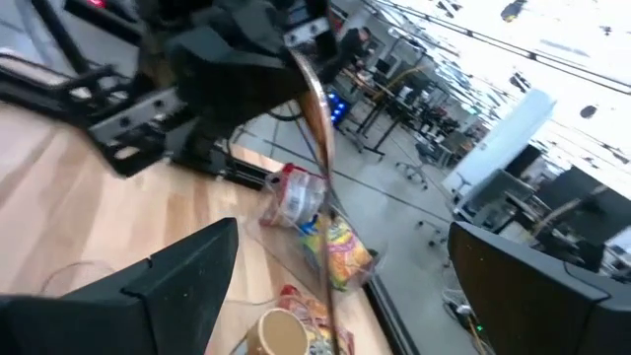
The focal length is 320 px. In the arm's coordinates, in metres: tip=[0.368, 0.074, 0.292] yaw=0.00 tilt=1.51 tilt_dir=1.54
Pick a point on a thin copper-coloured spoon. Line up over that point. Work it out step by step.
Thin copper-coloured spoon: at (318, 108)
Spot straight below the gripper: below the image
Gap right in the image ≈ -0.024 m
Gap up in the image ≈ 0.056 m
Image right, in the arm's axes = (cos(yaw), sin(yaw)) = (cos(0.00), sin(0.00)) = (1.000, 0.000)
Image up, in the arm's axes = (-sin(yaw), cos(yaw)) = (0.000, 1.000)
Move = gap right · image right + gap up · image up = -0.024 · (1.000, 0.000) + 0.056 · (0.000, 1.000) = (-0.024, 0.056) m
New position = tip + move = (0.368, 0.074) + (-0.024, 0.056) = (0.344, 0.130) m
Distance to move = √((-0.024)² + 0.056²) = 0.061 m
Lined up to begin with (within 0.02 m)? 0.061 ≥ 0.02, so no
